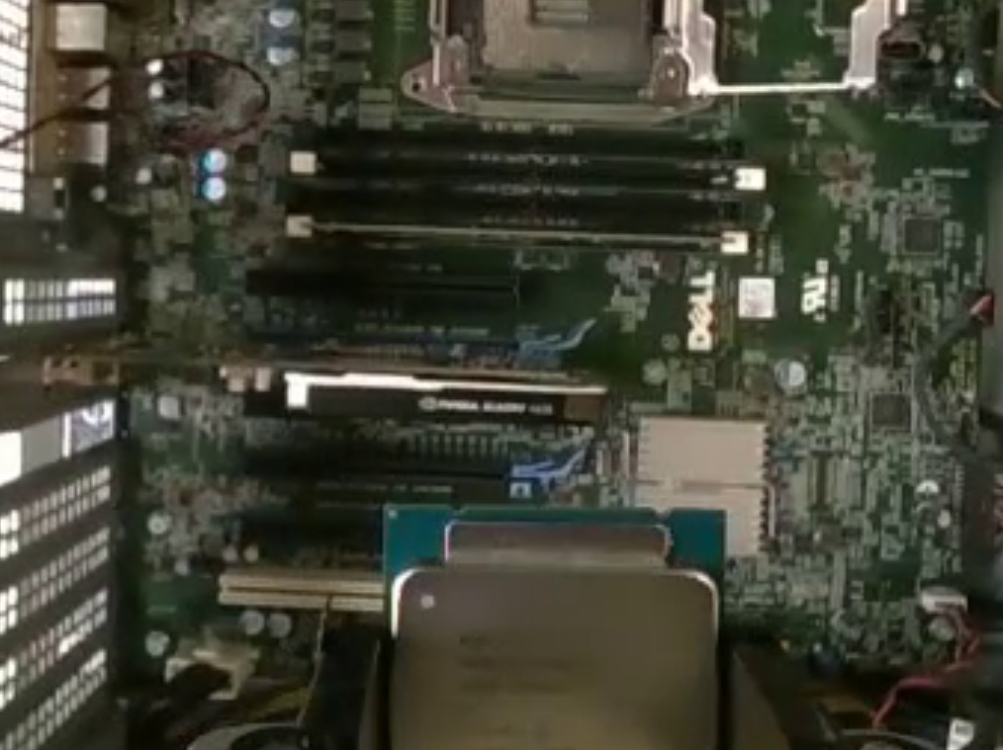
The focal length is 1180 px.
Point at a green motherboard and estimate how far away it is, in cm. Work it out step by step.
Position in the image: (556, 120)
Edge pixels: (123, 194), (983, 194)
Size in pixels = 983 - 123 = 860 px
Physical size ≈ 28.7 cm
Distance from the camera = focal length × physical size / size in pixels = 1180 × 28.7 / 860 = 39.4 cm
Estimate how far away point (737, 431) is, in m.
0.384
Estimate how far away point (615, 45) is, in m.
0.385
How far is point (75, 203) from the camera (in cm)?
38.0
